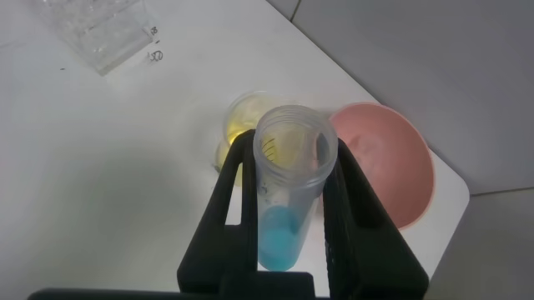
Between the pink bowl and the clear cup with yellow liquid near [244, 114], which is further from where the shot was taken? pink bowl
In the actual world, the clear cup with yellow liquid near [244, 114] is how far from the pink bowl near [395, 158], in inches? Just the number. 8.6
